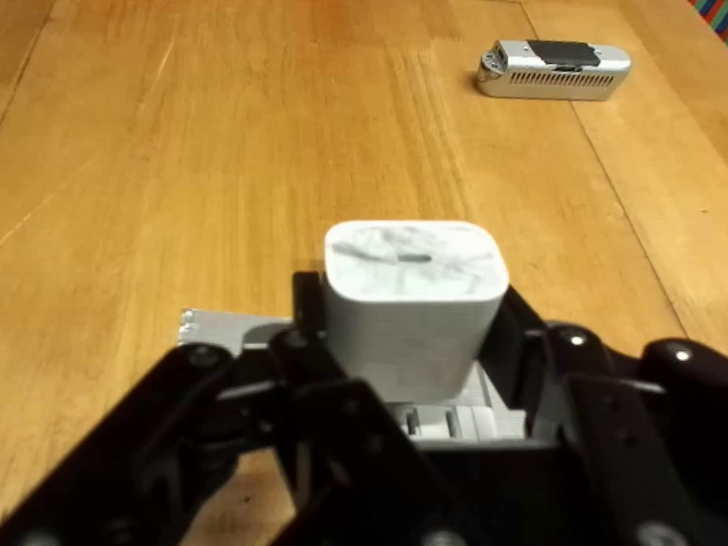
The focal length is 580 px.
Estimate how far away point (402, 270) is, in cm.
14.4
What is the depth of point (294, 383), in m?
0.109
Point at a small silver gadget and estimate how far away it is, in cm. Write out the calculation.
Location: (532, 68)
Edges: (479, 67), (628, 73)
Size in the image = √((628 − 479)² + (73 − 67)²) = 149 px
True size ≈ 8.7 cm
Depth = focal length × true size ÷ size in the image = 580 × 8.7 ÷ 149 = 33.9 cm
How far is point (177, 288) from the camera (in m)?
0.232
